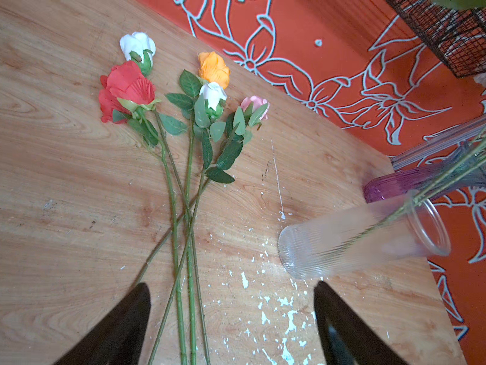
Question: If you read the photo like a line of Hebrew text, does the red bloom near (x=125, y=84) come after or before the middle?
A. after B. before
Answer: A. after

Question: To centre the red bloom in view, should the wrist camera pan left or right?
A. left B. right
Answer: A. left

